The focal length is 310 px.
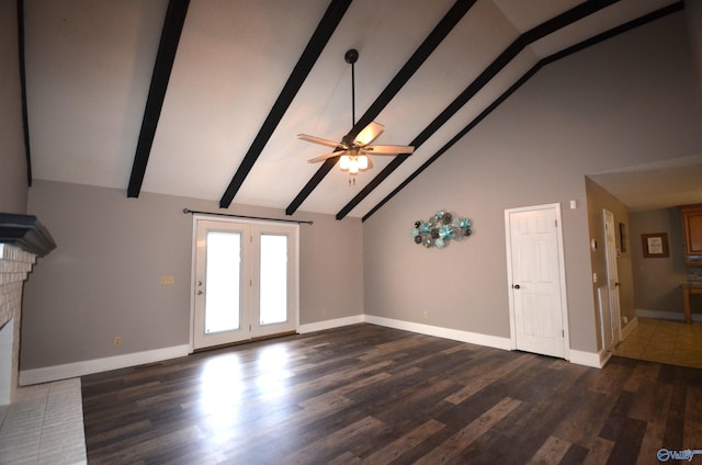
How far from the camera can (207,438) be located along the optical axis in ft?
8.43

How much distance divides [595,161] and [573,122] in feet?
2.14

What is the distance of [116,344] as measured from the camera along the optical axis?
14.2 feet

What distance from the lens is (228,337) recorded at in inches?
211

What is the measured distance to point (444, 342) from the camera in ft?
17.7

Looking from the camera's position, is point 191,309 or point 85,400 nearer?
point 85,400

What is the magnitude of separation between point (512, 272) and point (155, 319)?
217 inches

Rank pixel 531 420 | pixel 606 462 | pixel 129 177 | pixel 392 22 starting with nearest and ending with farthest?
pixel 606 462, pixel 531 420, pixel 392 22, pixel 129 177

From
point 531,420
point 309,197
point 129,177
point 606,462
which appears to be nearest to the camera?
point 606,462

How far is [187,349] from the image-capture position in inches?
192

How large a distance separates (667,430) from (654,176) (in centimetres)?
337

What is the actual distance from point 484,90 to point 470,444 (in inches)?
181

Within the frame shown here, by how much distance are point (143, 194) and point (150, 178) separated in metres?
0.36

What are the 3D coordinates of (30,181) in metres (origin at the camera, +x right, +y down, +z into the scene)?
(-3.98, -0.63, 3.89)

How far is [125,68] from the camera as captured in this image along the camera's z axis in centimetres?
308

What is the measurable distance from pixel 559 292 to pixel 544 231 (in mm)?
884

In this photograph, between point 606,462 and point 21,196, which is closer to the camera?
point 606,462

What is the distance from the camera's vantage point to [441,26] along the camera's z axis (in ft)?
11.6

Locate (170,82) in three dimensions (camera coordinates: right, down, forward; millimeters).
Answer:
(-1925, -1597, 3342)

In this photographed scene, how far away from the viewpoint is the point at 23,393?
341cm

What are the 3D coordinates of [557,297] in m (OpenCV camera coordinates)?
(2.96, 0.93, 4.48)

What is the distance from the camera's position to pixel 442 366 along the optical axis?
420 cm

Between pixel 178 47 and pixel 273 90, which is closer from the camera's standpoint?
pixel 178 47
